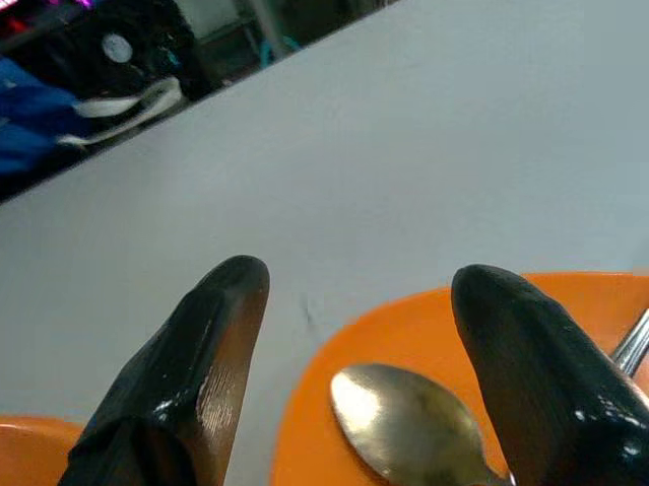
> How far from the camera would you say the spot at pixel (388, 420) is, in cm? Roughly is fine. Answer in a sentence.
The z-distance from the camera to the spot at pixel (388, 420) is 17 centimeters.
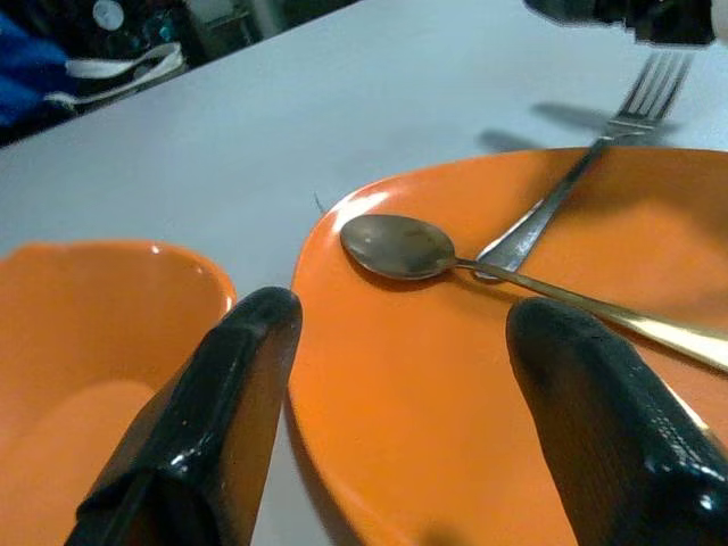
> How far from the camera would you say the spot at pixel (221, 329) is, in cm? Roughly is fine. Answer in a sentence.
The z-distance from the camera to the spot at pixel (221, 329) is 8 centimeters.
